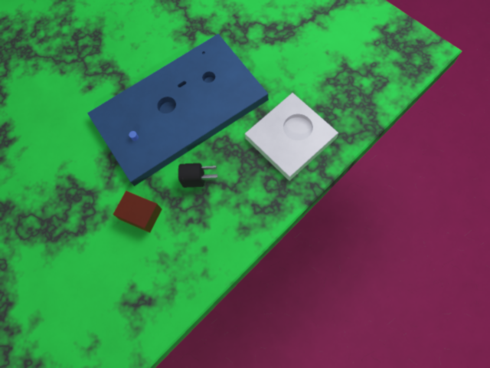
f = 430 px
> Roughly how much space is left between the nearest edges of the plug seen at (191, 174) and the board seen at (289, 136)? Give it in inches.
2.2 inches.
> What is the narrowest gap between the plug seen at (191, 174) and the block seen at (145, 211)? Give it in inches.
1.4 inches.
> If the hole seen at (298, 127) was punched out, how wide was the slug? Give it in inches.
1.4 inches.
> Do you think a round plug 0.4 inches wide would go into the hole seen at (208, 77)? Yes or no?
Yes.
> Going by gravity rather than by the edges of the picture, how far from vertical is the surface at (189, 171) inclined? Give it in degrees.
87 degrees.
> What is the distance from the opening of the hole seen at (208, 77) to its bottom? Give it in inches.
0.5 inches.
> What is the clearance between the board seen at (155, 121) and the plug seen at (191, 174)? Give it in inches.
0.8 inches.
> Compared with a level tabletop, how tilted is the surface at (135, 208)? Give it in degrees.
0 degrees.
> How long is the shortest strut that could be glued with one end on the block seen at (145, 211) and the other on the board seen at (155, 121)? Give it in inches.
0.5 inches.
